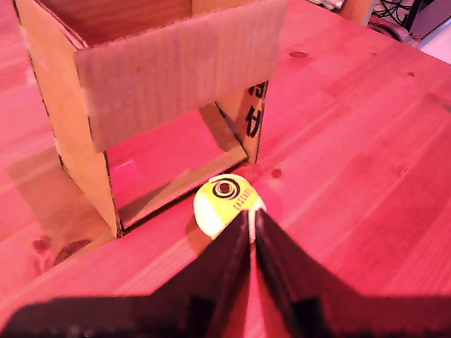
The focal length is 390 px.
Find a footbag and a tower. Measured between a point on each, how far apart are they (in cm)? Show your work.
Footbag: pixel (224, 203), depth ≈ 28.6 cm
Tower: pixel (178, 72), depth ≈ 24.7 cm
Offset across the image ≈ 9.5 cm
Depth offset = 28.6 - 24.7 = 3.9 cm
Total distance = √(offset across the image² + depth offset²) = √(9.5² + 3.9²) = 10.3 cm
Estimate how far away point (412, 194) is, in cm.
37.1
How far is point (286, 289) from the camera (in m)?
0.079
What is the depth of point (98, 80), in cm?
21.3
